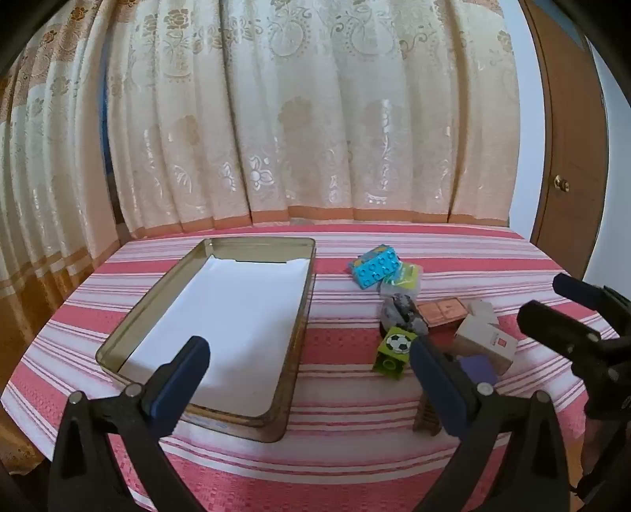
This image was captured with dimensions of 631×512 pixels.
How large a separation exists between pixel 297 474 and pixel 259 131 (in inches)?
21.31

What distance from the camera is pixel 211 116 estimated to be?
405 millimetres

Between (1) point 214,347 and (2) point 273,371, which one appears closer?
(2) point 273,371

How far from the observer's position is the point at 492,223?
56.9 centimetres

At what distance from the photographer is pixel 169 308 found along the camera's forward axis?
0.294m

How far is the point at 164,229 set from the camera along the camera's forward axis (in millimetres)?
558

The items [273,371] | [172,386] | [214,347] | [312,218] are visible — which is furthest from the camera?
[312,218]

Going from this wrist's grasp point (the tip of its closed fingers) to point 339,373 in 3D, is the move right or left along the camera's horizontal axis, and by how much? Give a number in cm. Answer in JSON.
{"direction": "right", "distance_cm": 3.0}

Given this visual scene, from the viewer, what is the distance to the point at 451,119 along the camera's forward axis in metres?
0.410

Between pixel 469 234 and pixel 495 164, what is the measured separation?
8.90 inches

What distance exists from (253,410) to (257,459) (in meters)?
0.046

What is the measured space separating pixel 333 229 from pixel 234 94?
376 mm

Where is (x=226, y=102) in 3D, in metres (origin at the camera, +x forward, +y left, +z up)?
(0.396, 0.172, 0.350)

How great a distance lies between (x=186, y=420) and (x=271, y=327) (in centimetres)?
14.4

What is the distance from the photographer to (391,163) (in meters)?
0.493

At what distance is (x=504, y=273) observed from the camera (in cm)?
35.4

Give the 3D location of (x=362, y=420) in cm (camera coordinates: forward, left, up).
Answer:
(17.2, -4.6, -12.9)

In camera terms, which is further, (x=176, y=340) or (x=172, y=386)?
(x=176, y=340)

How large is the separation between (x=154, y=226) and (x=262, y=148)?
0.363 meters

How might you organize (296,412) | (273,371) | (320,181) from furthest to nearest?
(320,181), (273,371), (296,412)

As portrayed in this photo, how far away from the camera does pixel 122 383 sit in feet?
0.488

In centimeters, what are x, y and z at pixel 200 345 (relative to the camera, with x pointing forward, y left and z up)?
(9.5, 4.8, -3.3)

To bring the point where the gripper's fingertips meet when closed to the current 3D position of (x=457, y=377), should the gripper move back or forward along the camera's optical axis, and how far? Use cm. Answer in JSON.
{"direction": "back", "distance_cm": 6.1}

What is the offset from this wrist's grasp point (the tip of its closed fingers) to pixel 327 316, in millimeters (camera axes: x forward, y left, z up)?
(162, -24, -23)

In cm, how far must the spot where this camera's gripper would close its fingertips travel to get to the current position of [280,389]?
5.8

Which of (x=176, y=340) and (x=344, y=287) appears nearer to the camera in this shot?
(x=176, y=340)

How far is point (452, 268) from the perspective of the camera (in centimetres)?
37.7
